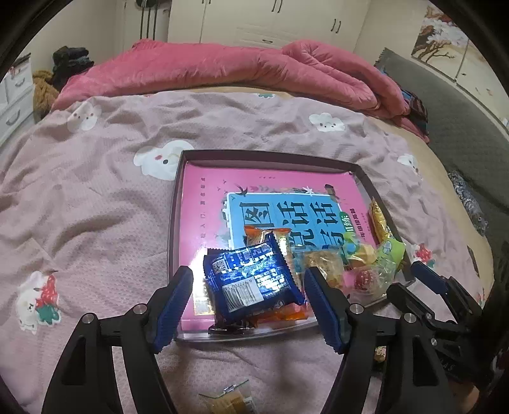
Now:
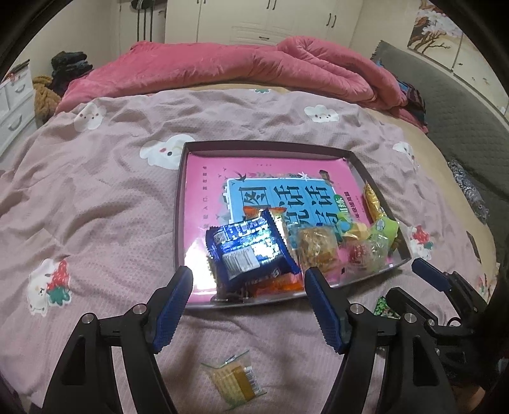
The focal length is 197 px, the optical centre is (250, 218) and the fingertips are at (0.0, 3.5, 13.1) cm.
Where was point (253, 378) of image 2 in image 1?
[252, 408]
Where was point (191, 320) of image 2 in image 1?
[187, 351]
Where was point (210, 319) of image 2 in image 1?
[208, 350]
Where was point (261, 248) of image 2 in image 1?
[265, 279]
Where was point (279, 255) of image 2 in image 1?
[285, 287]
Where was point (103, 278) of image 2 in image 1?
[92, 299]
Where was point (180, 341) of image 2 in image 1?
[177, 371]
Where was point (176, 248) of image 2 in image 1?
[171, 269]
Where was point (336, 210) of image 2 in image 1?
[341, 230]
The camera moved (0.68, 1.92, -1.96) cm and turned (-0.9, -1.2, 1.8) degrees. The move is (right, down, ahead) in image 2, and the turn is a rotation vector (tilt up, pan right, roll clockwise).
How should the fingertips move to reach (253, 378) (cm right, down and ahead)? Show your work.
Match in image 1: (252, 408)
Lens distortion: too large to triangulate
Estimated depth ≈ 12.8 cm
Right of the camera ≈ 0.2 cm
Down from the camera ≈ 13.9 cm
From the fingertips = (right, down, depth) − fingertips = (0.2, 13.9, 12.8) − (0.0, 3.5, 13.1) = (0.2, 10.4, -0.3) cm
Between the fingers? no
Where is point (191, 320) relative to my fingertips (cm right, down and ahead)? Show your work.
Match in image 1: (187, 351)
Lens distortion: too large to triangulate
Estimated depth ≈ 15.2 cm
Right of the camera ≈ -5.3 cm
Down from the camera ≈ 9.1 cm
From the fingertips = (right, down, depth) − fingertips = (-5.3, 9.1, 15.2) − (0.0, 3.5, 13.1) = (-5.3, 5.6, 2.1) cm
Between the fingers? no
